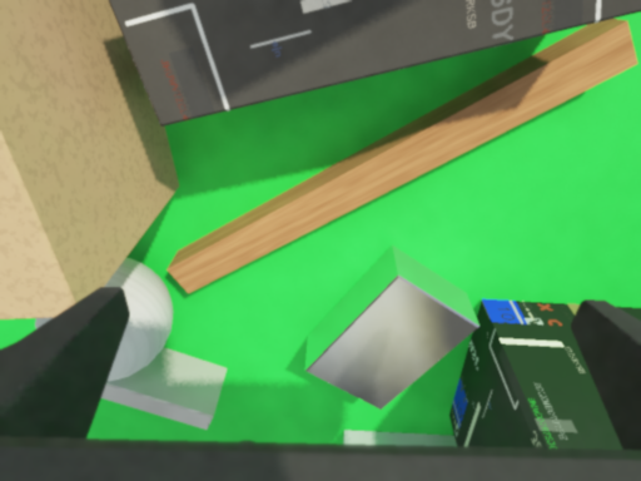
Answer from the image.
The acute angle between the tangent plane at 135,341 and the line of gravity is 40°.
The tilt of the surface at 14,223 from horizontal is 0°.
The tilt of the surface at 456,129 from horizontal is 0°.
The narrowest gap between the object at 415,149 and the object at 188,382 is 5.7 cm.
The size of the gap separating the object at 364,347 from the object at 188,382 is 5.4 cm.
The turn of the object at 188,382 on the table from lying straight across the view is 24°.
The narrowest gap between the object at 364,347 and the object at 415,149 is 3.3 cm.
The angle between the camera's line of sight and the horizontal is 59°.
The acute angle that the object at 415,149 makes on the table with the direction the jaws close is 33°.
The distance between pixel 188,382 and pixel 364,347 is 9.9 cm.
